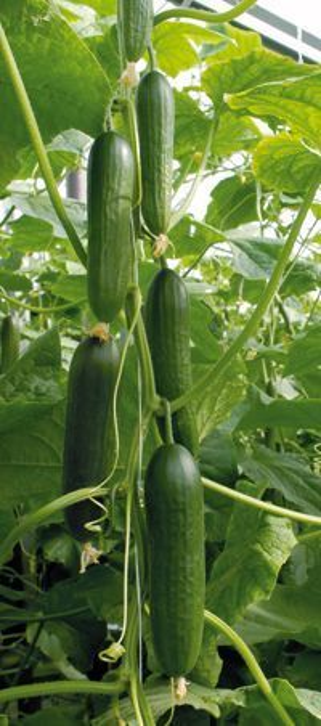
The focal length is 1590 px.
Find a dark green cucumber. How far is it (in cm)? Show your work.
Pixel: (175, 558)
Endpoints: (172, 444), (178, 675)
Apparent size = √((178 − 172)² + (675 − 444)²) = 231 px
Actual size ≈ 16.5 cm
Distance = focal length × actual size / apparent size = 1590 × 16.5 / 231 = 113.6 cm
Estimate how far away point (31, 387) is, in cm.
152.1
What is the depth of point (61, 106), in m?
1.38
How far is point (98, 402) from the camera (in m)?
1.19
